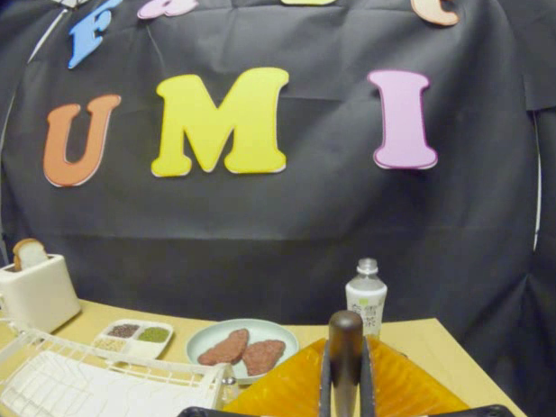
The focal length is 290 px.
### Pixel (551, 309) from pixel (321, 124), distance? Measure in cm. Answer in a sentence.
The vector from pixel (551, 309) to pixel (321, 124) has a length of 83.3 cm.

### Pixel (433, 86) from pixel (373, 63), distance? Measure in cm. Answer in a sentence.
The vector from pixel (433, 86) to pixel (373, 63) has a length of 17.4 cm.

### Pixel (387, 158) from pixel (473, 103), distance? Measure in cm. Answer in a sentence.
The vector from pixel (387, 158) to pixel (473, 103) has a length of 33.7 cm.

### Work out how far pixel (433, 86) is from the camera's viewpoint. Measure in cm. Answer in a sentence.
The depth of pixel (433, 86) is 62.1 cm.

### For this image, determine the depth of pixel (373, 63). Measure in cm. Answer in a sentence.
From where the picture was taken, pixel (373, 63) is about 64.5 cm away.

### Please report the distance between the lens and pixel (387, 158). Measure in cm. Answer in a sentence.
Seen from the camera, pixel (387, 158) lies at a depth of 64.9 cm.

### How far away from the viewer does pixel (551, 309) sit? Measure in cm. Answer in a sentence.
Pixel (551, 309) sits 45.9 cm from the camera.

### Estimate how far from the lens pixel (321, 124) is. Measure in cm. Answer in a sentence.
The distance from the camera to pixel (321, 124) is 66.7 cm.

